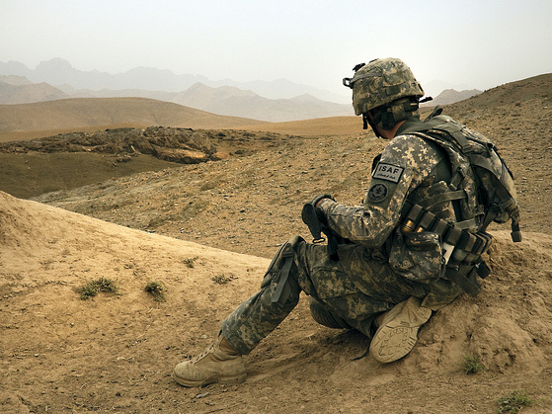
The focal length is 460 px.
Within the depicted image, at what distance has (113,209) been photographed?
14187 mm

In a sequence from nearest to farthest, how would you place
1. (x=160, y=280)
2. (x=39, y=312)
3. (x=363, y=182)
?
1. (x=39, y=312)
2. (x=160, y=280)
3. (x=363, y=182)

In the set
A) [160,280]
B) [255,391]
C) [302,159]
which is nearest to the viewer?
[255,391]

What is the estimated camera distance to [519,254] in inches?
132

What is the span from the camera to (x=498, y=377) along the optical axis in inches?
103

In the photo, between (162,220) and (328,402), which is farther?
(162,220)

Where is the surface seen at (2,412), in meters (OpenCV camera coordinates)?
(-1.88, 1.41, 3.07)

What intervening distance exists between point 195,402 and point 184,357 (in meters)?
1.00

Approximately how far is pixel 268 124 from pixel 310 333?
2843 inches

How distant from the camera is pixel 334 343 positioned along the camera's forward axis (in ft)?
12.0

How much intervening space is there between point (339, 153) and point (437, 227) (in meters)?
11.4

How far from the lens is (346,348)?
136 inches

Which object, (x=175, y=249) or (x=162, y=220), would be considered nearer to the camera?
(x=175, y=249)

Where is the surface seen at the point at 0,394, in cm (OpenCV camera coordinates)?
(-202, 138, 328)

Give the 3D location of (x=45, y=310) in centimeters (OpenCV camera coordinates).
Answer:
(-230, 104, 449)

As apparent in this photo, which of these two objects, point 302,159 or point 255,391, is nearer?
point 255,391

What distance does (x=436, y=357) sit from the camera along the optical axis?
286cm

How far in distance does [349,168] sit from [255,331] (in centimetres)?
971

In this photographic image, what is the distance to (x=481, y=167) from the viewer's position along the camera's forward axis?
109 inches

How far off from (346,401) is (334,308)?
663mm

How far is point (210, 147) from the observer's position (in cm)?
2931

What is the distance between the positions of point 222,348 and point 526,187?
819 cm

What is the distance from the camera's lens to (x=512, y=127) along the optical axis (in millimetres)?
12520
